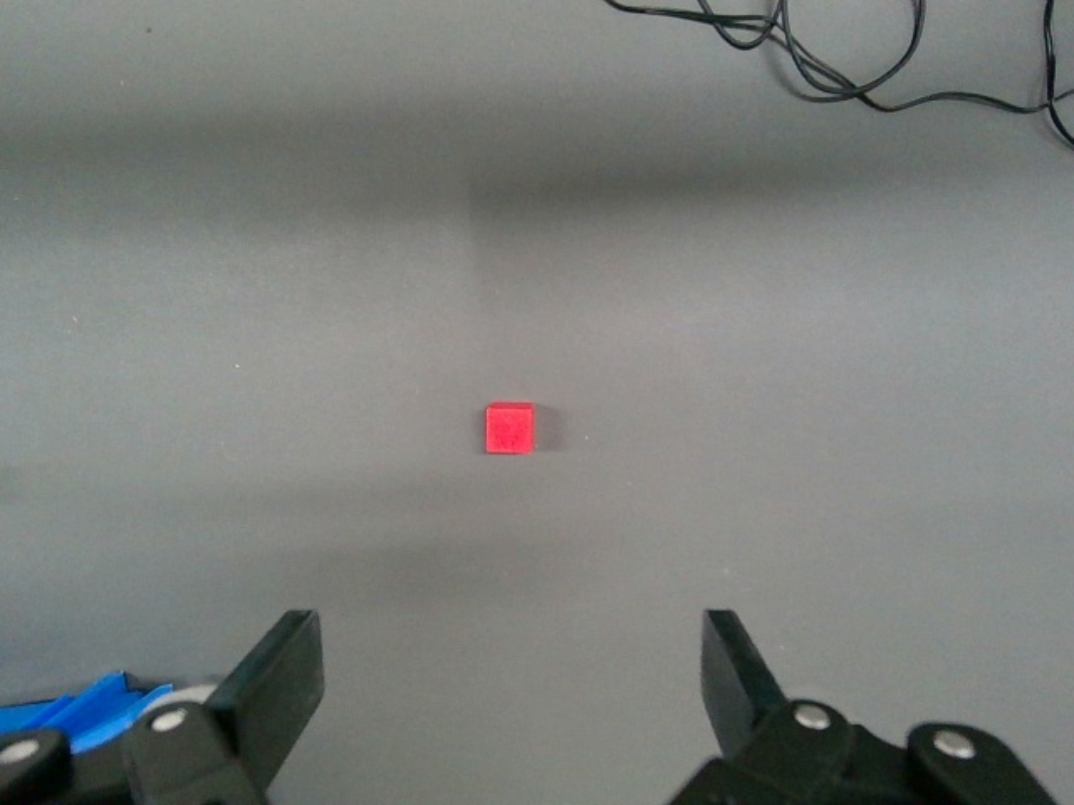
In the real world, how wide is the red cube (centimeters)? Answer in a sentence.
The width across the red cube works out to 3.8 cm.

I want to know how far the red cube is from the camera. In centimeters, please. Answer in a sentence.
The distance between the lens and the red cube is 52.1 cm.

